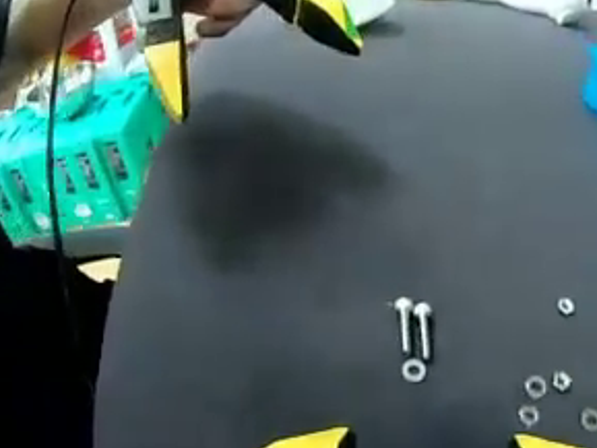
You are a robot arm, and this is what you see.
Input: Estimate depth: point column 129, row 312.
Output: The scene depth at point column 129, row 312 is 20.8 cm.
Input: Give the depth of point column 288, row 329 relative to the camera.
Output: Point column 288, row 329 appears at a camera distance of 19.1 cm.
Input: In the actual world, point column 418, row 416 is how far from point column 288, row 329?
Output: The actual distance between point column 418, row 416 and point column 288, row 329 is close to 6.8 cm.
Input: For this image, determine the depth of point column 151, row 205.
Output: The distance between the lens and point column 151, row 205 is 26.5 cm.
Input: Point column 271, row 98 and point column 197, row 370: which of them is farther from the lens?
Output: Comparing point column 271, row 98 with point column 197, row 370, the object at greater depth is point column 271, row 98.
Input: Could you estimate how far point column 418, row 416 is from the camera?
Output: The camera's distance to point column 418, row 416 comes out to 15.3 cm.
